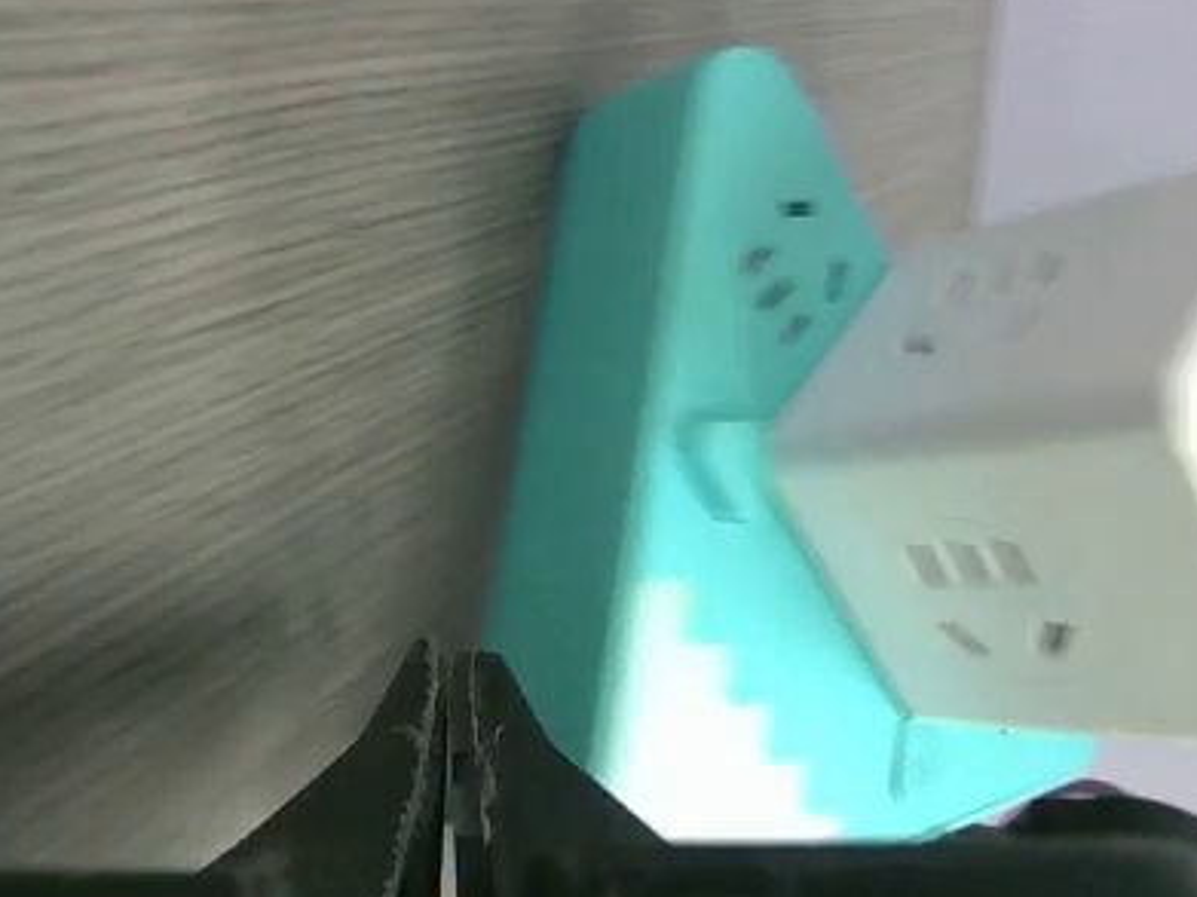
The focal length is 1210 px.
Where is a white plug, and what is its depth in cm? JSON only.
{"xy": [1097, 460], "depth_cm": 14.5}
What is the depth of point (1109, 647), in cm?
17.0
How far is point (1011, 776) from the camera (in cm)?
24.3
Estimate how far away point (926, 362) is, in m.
0.17
